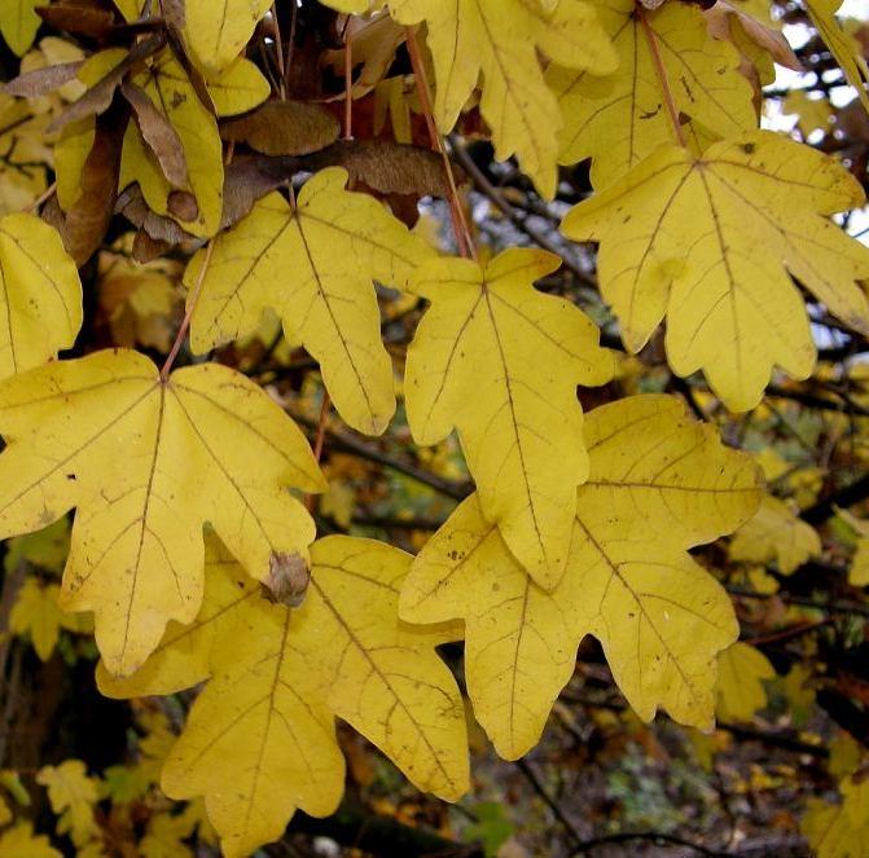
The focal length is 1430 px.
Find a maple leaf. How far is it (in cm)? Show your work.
Location: (600, 579)
Endpoints: (470, 693), (742, 454)
Size in the image = sqrt((742 - 470)^2 + (693 - 454)^2) = 362 px
True size: about 7.0 cm
Distance from the camera = focal length * true size / size in the image = 1430 * 7.0 / 362 = 27.7 cm
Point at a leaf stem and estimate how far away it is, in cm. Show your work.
Location: (438, 145)
Endpoints: (407, 29), (469, 256)
Size in the image = sqrt((469 - 407)^2 + (256 - 29)^2) = 235 px
True size: about 4.6 cm
Distance from the camera = focal length * true size / size in the image = 1430 * 4.6 / 235 = 28.0 cm
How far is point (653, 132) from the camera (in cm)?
29.1
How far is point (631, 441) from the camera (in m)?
0.281
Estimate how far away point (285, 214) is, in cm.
28.2
